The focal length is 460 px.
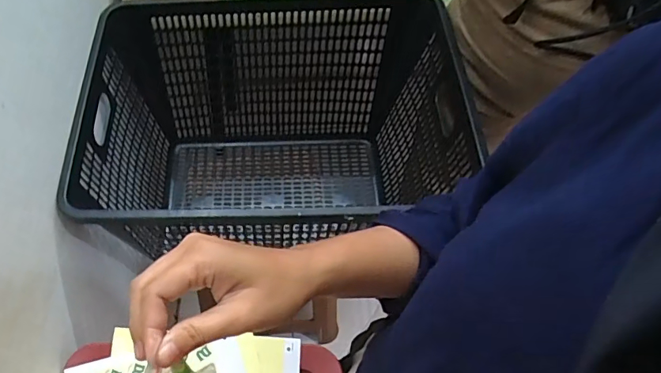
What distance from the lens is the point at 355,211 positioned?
22.82 inches

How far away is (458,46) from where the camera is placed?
2.618 ft

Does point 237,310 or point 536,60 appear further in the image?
point 536,60

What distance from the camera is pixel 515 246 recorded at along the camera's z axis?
26.0cm

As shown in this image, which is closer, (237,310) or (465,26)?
(237,310)

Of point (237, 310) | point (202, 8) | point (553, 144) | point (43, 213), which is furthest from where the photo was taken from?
point (202, 8)

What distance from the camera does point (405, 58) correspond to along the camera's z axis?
0.920 m

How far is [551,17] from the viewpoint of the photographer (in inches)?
25.44

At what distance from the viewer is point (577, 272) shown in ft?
0.739

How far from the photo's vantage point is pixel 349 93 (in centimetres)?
97.9

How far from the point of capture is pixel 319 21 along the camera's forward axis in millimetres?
841

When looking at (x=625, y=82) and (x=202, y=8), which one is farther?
(x=202, y=8)

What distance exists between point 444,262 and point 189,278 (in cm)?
16.5

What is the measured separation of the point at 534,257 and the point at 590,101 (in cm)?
8.2

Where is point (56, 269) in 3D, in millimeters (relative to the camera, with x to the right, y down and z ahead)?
(-358, 107, 544)

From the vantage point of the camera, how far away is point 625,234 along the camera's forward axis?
21.7 cm

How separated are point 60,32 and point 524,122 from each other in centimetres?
57.3

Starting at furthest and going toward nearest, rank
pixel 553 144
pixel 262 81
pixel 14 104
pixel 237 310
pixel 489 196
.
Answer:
pixel 262 81
pixel 14 104
pixel 489 196
pixel 553 144
pixel 237 310

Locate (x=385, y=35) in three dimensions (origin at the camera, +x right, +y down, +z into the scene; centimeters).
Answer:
(8.8, -26.3, 87.6)

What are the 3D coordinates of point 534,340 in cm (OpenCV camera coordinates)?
(9.4, 7.4, 23.1)

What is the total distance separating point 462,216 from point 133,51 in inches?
27.64

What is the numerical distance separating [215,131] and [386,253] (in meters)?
0.750

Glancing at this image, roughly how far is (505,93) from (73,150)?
628mm
